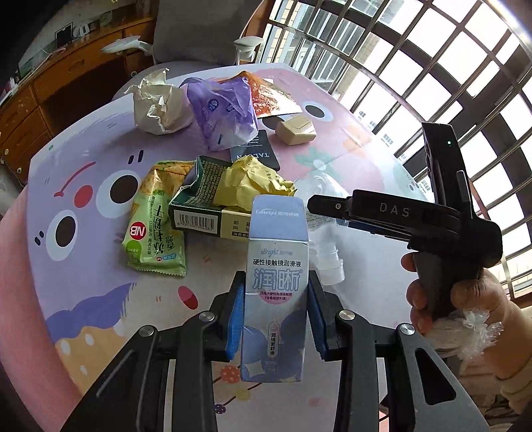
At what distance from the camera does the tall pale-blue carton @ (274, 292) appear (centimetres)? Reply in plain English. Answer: The range from the camera to the tall pale-blue carton @ (274, 292) is 10.3 centimetres.
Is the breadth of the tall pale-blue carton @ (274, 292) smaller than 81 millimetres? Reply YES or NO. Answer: YES
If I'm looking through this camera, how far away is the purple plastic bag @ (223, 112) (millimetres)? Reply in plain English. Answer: The purple plastic bag @ (223, 112) has a depth from the camera of 232 millimetres.
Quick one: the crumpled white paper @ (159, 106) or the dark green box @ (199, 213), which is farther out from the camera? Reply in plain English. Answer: Given the dark green box @ (199, 213) and the crumpled white paper @ (159, 106), the farther one from the lens is the crumpled white paper.
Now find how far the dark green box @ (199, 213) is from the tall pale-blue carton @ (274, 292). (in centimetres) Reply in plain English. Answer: The 3D distance between the tall pale-blue carton @ (274, 292) and the dark green box @ (199, 213) comes to 10.7 centimetres.
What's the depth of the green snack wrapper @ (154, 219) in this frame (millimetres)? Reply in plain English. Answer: Looking through the camera, the green snack wrapper @ (154, 219) is about 189 millimetres away.
